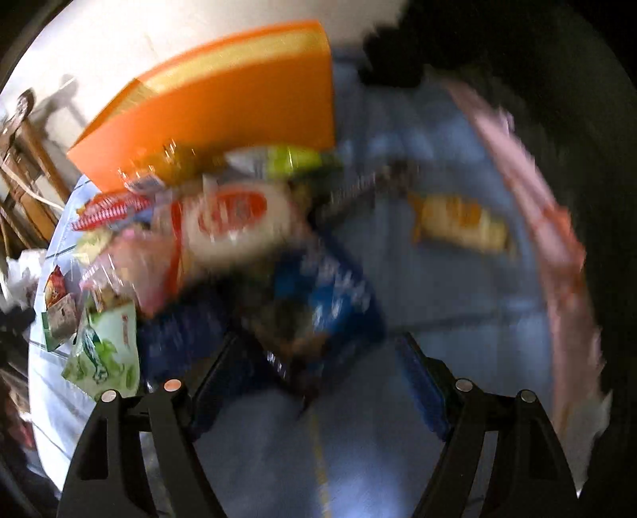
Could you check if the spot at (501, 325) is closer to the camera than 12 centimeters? no
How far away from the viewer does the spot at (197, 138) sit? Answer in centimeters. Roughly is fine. About 20 centimeters.
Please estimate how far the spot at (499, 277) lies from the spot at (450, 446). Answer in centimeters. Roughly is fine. Close to 17 centimeters.
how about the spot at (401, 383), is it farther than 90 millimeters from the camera yes
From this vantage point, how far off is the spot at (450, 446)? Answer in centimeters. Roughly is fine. 4 centimeters, roughly.
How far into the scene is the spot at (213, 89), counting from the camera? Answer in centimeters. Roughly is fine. I'd say 15 centimeters.
